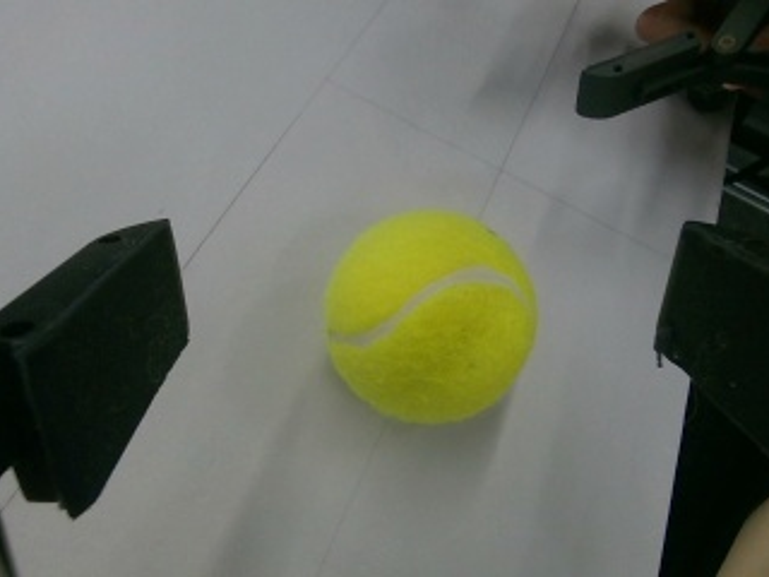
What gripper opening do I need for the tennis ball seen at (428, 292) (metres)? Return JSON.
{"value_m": 0.061}

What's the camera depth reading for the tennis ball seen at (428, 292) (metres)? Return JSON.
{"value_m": 0.139}

